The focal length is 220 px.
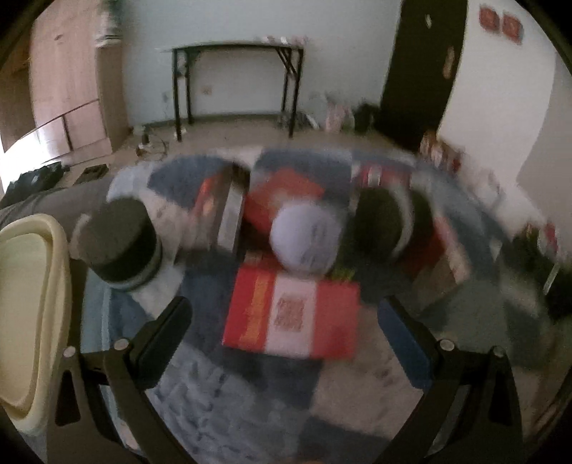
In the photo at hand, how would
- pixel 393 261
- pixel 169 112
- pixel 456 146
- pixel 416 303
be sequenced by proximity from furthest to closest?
pixel 169 112 → pixel 456 146 → pixel 393 261 → pixel 416 303

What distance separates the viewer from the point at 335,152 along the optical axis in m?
0.331

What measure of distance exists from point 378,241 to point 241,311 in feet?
0.429

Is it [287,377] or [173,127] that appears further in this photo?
[173,127]

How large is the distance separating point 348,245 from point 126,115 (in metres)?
2.052

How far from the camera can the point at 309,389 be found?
0.131 metres

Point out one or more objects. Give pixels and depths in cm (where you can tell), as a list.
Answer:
- cream oval basin (25, 314)
- black box (229, 214): 16.3 cm
- dark round cushion (120, 243): 13.2 cm
- lilac plush ball (307, 241): 15.7 cm

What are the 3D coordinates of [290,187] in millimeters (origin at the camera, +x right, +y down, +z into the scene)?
(8, -51, 225)

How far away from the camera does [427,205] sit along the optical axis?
0.565 feet

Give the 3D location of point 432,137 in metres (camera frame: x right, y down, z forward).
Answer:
(0.876, -0.586, 0.993)

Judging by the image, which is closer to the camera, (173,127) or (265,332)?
(265,332)

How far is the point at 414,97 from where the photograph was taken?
1366 millimetres

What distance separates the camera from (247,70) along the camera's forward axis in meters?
1.400

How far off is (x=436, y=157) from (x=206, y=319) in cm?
133.5

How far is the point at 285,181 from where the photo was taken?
231 millimetres

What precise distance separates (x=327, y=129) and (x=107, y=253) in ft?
6.287

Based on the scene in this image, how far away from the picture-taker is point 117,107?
113.9 centimetres

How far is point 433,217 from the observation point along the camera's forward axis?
6.86 inches
